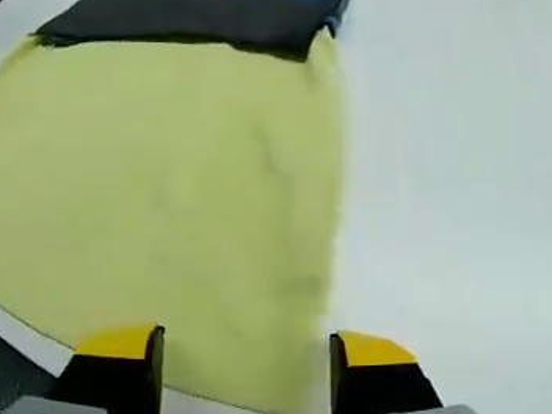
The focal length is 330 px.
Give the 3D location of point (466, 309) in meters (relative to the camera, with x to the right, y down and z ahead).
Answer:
(0.090, 0.049, 0.131)

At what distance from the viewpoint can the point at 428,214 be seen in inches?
6.13

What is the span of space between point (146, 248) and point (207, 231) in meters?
0.031

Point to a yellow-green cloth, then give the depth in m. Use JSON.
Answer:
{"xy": [157, 181], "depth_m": 0.170}

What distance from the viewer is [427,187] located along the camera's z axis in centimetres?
16.3

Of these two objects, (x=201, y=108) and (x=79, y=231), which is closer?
(x=79, y=231)

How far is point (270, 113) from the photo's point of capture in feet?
0.624

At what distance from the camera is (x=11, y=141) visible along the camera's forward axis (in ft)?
0.634

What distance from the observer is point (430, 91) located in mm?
199

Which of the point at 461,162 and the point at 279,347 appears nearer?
the point at 279,347

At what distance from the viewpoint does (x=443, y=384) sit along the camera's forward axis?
0.379ft

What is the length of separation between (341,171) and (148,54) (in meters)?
0.183

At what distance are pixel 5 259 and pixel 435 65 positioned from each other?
1.057ft

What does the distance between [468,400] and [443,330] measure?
0.038m

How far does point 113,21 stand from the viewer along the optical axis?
0.856 feet

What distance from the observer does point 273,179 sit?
167mm

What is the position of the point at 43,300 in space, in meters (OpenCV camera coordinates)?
(-0.118, 0.052, 0.135)

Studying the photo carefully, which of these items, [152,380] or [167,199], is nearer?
[152,380]
